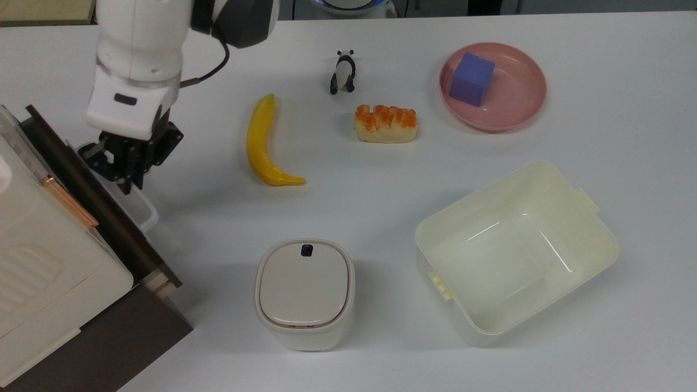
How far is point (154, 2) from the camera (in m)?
0.507
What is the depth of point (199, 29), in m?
0.628
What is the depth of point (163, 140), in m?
0.734
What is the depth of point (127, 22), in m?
0.517
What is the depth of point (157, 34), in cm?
53.2
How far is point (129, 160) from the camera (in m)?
0.691
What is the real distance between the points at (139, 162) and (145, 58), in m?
0.219
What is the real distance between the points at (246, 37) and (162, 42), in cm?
11.0
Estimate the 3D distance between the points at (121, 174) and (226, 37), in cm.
23.8
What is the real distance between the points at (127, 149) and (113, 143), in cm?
2.1
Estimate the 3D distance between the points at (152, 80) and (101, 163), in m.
0.159
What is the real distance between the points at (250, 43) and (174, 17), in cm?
12.1
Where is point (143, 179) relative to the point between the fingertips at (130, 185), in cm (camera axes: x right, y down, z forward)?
1.9, -0.8, -0.1
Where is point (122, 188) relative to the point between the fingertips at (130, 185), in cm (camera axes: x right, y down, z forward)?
-0.1, 0.5, -2.1
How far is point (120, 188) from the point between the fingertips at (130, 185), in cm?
2.3
